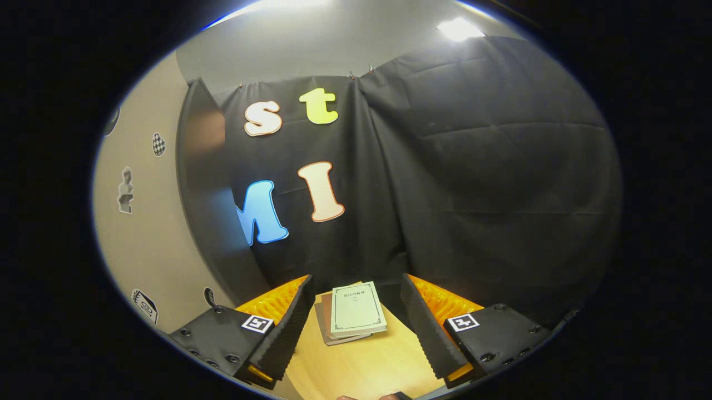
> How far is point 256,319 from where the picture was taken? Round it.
6 cm
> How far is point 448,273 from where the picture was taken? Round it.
74 cm
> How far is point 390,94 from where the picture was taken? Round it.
74 cm
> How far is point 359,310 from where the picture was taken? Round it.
50 cm
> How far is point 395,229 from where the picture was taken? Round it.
88 cm
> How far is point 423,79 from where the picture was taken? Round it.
59 cm
